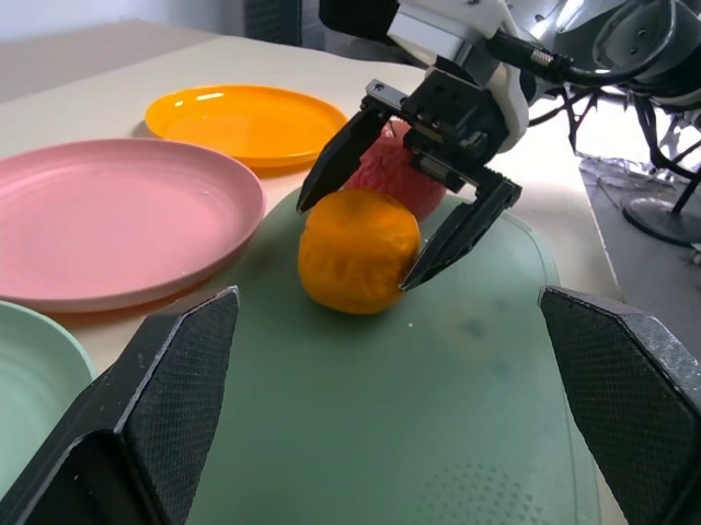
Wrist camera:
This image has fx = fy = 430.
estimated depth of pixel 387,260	21 centimetres
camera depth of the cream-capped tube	can't see any cream-capped tube
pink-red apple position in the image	395,173
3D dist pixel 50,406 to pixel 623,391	20 centimetres
